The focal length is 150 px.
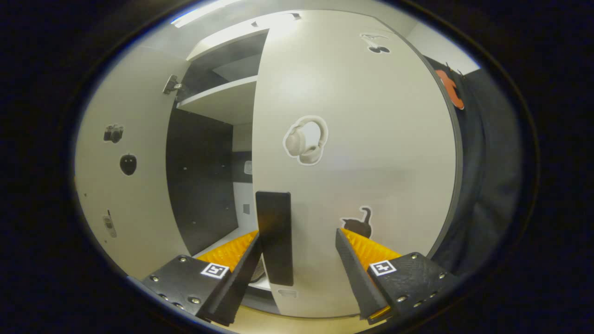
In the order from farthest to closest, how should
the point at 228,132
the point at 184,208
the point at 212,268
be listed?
the point at 228,132
the point at 184,208
the point at 212,268

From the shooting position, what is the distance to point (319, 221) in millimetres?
147

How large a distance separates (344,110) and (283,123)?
65mm

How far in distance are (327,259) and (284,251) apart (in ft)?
0.192

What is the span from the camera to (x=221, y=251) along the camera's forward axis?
0.302ft

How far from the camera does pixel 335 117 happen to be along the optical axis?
137 millimetres

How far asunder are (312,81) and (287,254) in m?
0.214

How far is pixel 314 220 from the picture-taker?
14.8cm

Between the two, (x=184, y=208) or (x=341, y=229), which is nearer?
(x=341, y=229)

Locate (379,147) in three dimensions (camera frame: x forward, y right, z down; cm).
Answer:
(13.1, 8.2, -2.6)

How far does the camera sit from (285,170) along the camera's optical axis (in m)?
0.150

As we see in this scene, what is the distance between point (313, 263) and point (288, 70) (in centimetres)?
27.1

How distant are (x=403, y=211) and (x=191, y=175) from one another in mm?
425

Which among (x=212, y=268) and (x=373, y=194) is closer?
(x=212, y=268)

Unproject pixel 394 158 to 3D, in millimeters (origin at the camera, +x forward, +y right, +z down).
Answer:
(129, 98, -14)

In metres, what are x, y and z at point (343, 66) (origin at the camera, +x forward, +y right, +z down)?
(0.130, 0.055, -0.142)

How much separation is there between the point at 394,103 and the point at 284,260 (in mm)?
229

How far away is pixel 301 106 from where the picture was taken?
142mm

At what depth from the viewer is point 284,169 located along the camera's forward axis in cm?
15.0

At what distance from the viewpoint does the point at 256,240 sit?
12.3cm

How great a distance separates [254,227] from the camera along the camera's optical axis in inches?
21.10

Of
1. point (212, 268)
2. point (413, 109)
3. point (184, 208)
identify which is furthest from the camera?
point (184, 208)

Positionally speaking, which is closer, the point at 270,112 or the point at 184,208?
the point at 270,112
